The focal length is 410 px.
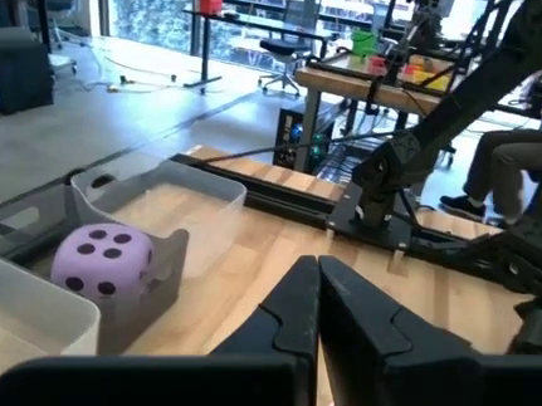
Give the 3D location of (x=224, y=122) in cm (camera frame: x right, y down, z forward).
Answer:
(-40.7, -70.8, 360.2)

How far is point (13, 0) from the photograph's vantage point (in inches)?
132.78

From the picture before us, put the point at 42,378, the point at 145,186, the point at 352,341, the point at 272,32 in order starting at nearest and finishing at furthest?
the point at 42,378
the point at 352,341
the point at 145,186
the point at 272,32

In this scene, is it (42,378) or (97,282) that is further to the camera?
(97,282)

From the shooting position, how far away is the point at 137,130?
10.643 ft

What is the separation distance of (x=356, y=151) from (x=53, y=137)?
7.104ft

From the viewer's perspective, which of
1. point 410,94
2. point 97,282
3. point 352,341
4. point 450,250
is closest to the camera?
point 352,341

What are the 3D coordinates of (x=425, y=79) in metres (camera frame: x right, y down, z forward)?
(0.714, -0.568, 1.848)

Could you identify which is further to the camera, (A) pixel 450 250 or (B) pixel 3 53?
(B) pixel 3 53

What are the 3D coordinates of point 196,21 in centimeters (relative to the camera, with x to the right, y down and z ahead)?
(-90.6, -221.7, 499.2)

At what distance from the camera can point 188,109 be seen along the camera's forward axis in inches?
150.48

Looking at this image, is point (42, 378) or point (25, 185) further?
point (25, 185)

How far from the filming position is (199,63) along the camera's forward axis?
514.7 centimetres

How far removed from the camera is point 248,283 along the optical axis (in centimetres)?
51.1

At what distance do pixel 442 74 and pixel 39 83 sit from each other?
3.174 metres

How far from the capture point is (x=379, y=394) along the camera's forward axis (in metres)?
0.058

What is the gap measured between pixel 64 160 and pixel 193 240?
2528 millimetres

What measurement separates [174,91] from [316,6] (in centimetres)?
177.0

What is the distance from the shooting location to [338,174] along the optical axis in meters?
2.593

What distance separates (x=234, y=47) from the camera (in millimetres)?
5035

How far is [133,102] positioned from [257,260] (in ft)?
11.987

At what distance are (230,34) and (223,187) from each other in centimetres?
480.7

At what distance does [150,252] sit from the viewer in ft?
1.395
